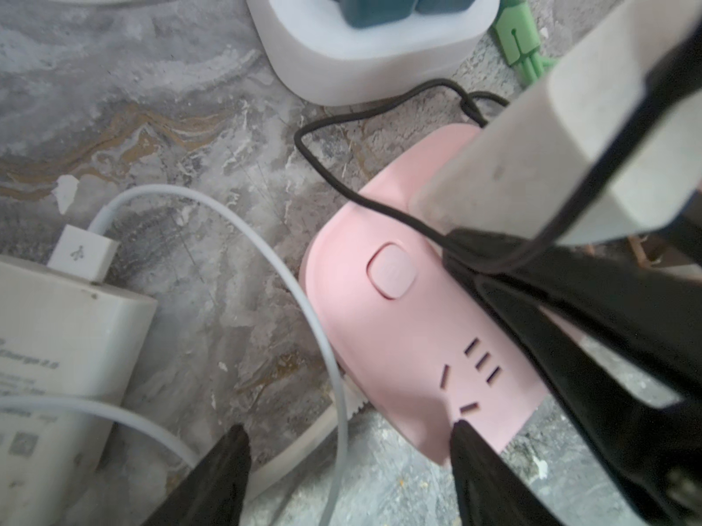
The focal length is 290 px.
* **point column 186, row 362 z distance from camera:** 10.7 centimeters
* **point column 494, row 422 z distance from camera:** 9.7 centimeters
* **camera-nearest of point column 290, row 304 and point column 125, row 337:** Point column 125, row 337
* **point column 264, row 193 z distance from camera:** 12.0 centimeters
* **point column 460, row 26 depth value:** 11.4 centimeters
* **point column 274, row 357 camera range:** 11.5 centimeters
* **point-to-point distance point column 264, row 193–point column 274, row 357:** 6.1 centimeters
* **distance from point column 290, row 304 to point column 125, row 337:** 5.3 centimeters
